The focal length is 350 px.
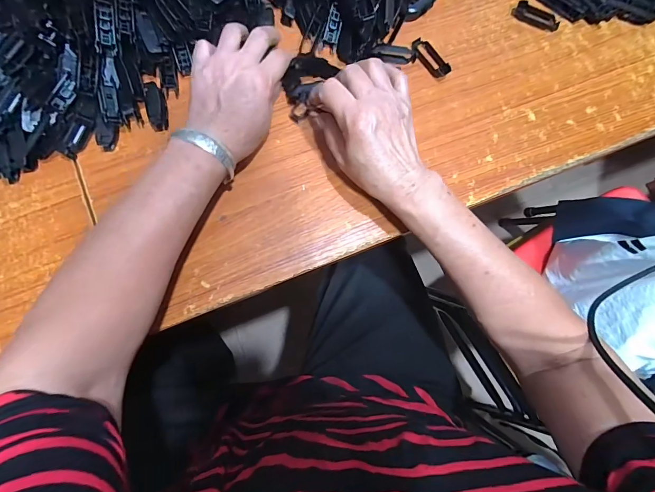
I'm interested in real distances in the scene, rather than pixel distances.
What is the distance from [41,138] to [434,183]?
39.3cm

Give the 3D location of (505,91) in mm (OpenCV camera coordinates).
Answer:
(210, -182, 414)

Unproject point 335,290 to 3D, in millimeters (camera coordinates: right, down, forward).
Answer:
(12, 62, 494)

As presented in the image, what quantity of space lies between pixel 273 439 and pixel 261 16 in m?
0.435

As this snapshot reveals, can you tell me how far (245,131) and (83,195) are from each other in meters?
0.185

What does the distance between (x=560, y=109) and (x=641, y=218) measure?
311mm

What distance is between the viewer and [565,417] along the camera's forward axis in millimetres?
272

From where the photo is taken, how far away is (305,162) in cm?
38.6

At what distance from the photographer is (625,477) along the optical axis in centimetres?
20.7

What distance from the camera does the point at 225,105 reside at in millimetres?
327

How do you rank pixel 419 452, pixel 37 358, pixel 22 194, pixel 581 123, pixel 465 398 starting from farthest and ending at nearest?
pixel 465 398
pixel 581 123
pixel 22 194
pixel 419 452
pixel 37 358

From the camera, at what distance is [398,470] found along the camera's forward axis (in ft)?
0.825

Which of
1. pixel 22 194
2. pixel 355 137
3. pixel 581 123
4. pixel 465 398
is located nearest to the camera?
pixel 355 137

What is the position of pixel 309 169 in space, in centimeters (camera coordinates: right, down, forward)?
(-2.0, -8.4, 38.4)

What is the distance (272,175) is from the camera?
381mm

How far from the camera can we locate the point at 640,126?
1.358ft

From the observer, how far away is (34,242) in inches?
13.97

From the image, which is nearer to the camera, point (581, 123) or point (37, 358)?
point (37, 358)

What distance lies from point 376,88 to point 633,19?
0.369m

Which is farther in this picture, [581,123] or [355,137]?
[581,123]

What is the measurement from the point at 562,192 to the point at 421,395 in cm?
89.6

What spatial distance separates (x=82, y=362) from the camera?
0.231m

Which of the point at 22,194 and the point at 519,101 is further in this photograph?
the point at 519,101
